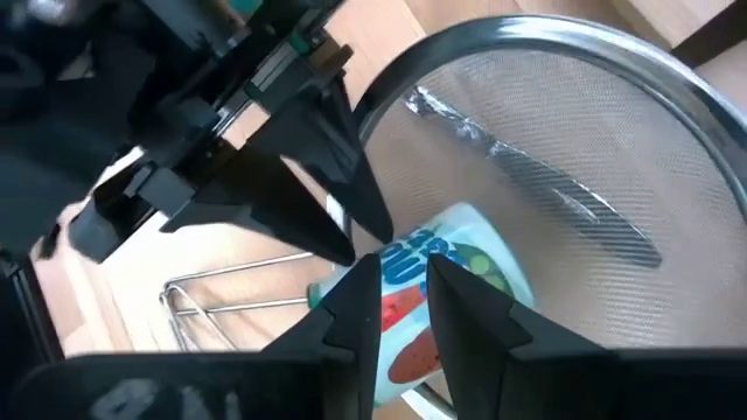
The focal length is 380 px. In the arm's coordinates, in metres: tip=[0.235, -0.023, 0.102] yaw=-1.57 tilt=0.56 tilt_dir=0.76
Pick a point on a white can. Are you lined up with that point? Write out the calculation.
White can: at (458, 235)
Where the gripper would land: (467, 250)
Error right in the image: about 0.004 m
Error up in the image: about 0.010 m
Image right, in the arm's axes = (cos(yaw), sin(yaw)) = (cos(-1.57), sin(-1.57)) = (0.001, -1.000)
Image up, in the arm's axes = (-sin(yaw), cos(yaw)) = (1.000, 0.001)
Move = error right * image right + error up * image up = 0.004 * (0.001, -1.000) + 0.010 * (1.000, 0.001) = (0.010, -0.004) m
Goal = tip + move = (0.235, -0.023) + (0.010, -0.004) = (0.245, -0.027) m
Length of the move = sqrt(0.010^2 + (-0.004)^2) = 0.011 m
Lined up (within 0.02 m)? 0.011 < 0.02, so yes
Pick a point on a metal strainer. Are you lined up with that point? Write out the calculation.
Metal strainer: at (619, 114)
Where the gripper would land: (467, 250)
Error right in the image: about 0.069 m
Error up in the image: about 0.063 m
Image right, in the arm's axes = (cos(yaw), sin(yaw)) = (cos(-1.57), sin(-1.57)) = (0.001, -1.000)
Image up, in the arm's axes = (-sin(yaw), cos(yaw)) = (1.000, 0.001)
Move = error right * image right + error up * image up = 0.069 * (0.001, -1.000) + 0.063 * (1.000, 0.001) = (0.063, -0.069) m
Goal = tip + move = (0.235, -0.023) + (0.063, -0.069) = (0.298, -0.092) m
Length of the move = sqrt(0.063^2 + (-0.069)^2) = 0.093 m
Lined up (within 0.02 m)? 0.093 >= 0.02, so no
